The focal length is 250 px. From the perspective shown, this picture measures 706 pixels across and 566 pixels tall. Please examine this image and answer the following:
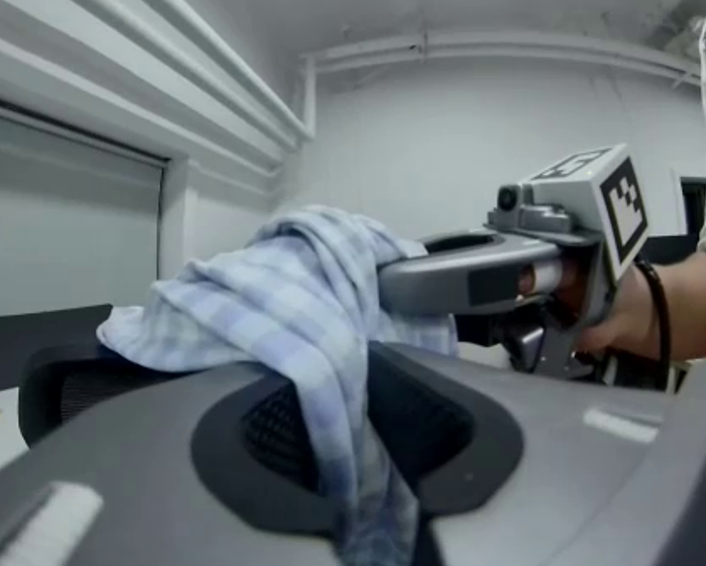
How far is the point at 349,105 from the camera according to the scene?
1.944 meters

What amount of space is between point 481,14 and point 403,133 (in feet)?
4.556

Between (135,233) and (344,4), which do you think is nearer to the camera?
(135,233)

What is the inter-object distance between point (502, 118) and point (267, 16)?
2.253 metres

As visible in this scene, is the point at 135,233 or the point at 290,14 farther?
the point at 290,14

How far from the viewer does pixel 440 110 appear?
178.5 cm

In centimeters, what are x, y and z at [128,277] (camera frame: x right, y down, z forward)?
(-121.7, 3.0, 112.6)

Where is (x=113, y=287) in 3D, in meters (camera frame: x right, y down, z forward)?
(-1.234, 0.090, 1.040)

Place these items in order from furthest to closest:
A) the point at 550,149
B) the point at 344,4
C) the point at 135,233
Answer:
the point at 550,149 → the point at 344,4 → the point at 135,233

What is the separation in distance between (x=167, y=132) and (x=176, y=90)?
0.237 meters

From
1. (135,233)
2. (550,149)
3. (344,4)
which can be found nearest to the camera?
(135,233)

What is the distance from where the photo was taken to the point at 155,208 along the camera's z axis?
4.042 feet

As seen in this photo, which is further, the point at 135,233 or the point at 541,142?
the point at 541,142

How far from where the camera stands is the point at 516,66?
61.41 inches

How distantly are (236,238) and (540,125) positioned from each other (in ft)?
8.876

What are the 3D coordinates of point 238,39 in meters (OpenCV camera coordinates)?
(-0.854, -1.740, 1.209)

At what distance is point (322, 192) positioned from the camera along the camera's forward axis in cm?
209.3

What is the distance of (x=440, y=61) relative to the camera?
170.4 cm

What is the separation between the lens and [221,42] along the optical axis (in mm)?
624

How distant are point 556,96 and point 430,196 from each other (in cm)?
158.3

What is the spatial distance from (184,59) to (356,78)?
5.867 feet

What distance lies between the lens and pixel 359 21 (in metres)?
1.451

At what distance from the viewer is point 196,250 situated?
141.3cm
